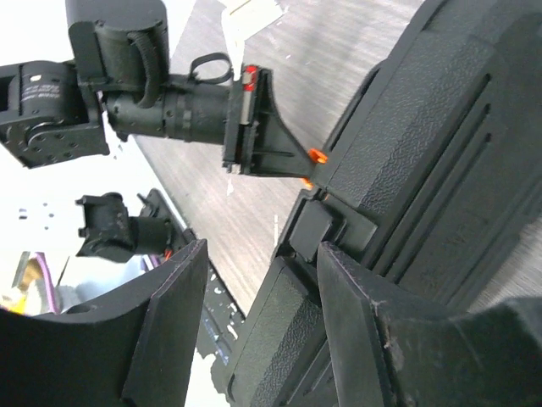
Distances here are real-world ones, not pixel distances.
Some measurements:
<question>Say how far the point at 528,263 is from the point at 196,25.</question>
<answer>57.9 centimeters.</answer>
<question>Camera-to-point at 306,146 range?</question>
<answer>38.3 centimeters.</answer>
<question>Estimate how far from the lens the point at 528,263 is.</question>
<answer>23.4 centimeters.</answer>
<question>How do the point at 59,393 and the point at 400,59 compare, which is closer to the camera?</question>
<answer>The point at 59,393.</answer>
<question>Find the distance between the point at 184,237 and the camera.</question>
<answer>52.3 centimeters.</answer>
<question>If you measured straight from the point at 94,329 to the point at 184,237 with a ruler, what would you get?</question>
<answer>48.2 centimeters.</answer>
